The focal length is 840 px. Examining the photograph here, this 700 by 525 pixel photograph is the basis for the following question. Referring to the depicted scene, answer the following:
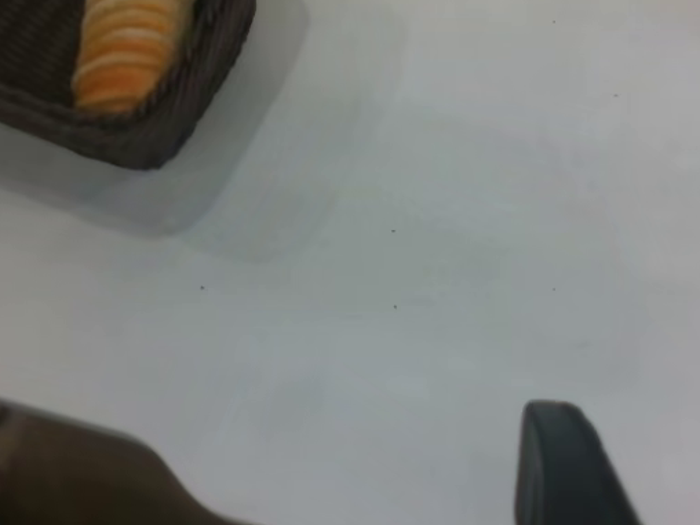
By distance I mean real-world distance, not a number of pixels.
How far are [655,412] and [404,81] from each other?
237mm

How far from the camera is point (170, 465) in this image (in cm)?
41.4

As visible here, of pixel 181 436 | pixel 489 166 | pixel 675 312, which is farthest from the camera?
pixel 489 166

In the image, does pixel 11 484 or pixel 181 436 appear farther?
pixel 11 484

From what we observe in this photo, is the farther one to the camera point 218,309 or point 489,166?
point 489,166

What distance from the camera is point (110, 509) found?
1371 millimetres

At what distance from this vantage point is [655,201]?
1.575 feet

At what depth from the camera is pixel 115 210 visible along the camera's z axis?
47.2cm

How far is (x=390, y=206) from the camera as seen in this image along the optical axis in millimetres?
477

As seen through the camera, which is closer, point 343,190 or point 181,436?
point 181,436

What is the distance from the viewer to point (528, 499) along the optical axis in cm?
12.0

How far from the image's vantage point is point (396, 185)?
0.482 m

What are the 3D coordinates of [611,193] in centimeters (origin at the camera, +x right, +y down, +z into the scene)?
(14.8, -3.9, 48.2)

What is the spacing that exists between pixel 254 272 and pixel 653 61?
0.278m

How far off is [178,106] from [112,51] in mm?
61

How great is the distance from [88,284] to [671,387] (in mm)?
310

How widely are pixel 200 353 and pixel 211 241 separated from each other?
0.214ft

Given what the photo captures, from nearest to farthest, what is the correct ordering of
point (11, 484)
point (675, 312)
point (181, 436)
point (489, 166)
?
1. point (181, 436)
2. point (675, 312)
3. point (489, 166)
4. point (11, 484)

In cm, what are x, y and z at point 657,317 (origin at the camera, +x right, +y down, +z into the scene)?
(16.2, 2.9, 45.0)

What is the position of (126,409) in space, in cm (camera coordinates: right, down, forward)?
(-11.4, 7.5, 42.5)

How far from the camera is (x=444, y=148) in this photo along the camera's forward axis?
19.42 inches

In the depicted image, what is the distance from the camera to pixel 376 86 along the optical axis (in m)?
0.512

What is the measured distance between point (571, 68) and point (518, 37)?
0.124ft
